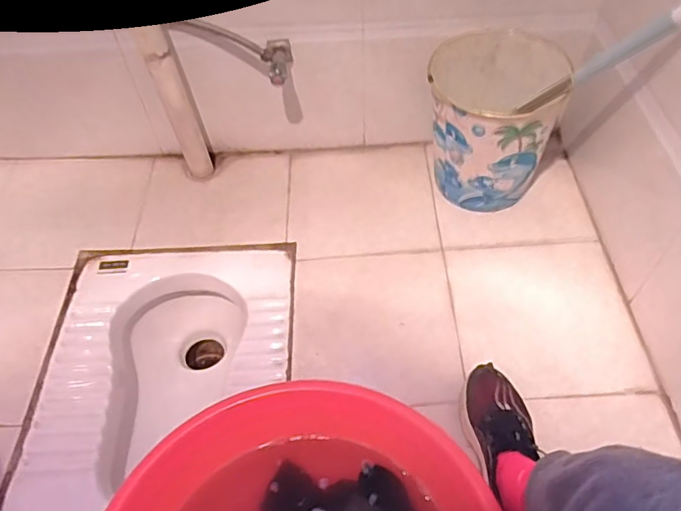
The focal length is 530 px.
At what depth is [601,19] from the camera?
986 millimetres

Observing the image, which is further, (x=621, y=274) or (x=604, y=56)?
(x=621, y=274)

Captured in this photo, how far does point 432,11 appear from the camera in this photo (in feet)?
3.280

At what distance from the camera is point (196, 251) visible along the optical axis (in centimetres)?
109.0

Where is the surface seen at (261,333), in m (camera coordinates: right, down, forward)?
(-0.144, 0.142, 0.972)

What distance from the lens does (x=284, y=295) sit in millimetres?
1013

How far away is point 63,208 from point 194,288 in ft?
1.195

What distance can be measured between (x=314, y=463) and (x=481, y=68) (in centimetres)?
79.6

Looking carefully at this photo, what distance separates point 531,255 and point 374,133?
1.468ft

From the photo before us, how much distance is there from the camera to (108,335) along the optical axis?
990 mm

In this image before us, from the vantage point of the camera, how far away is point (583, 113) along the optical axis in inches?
42.64

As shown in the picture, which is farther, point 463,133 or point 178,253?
point 178,253

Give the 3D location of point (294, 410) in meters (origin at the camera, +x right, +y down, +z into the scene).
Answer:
(-0.062, 0.210, 0.720)

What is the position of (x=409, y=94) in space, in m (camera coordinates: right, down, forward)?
(0.148, -0.342, 1.124)

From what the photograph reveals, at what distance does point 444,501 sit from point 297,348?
37.8cm

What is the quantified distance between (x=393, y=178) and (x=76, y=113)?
710mm

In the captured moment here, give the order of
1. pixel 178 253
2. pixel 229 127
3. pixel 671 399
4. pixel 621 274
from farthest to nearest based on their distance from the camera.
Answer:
pixel 229 127, pixel 178 253, pixel 621 274, pixel 671 399

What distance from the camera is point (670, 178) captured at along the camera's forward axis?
78.2 cm

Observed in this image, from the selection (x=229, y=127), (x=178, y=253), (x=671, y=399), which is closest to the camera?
(x=671, y=399)

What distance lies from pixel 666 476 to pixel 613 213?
0.751 metres

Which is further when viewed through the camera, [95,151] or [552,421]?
[95,151]

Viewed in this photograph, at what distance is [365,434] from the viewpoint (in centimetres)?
71.6

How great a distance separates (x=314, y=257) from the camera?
3.464 feet
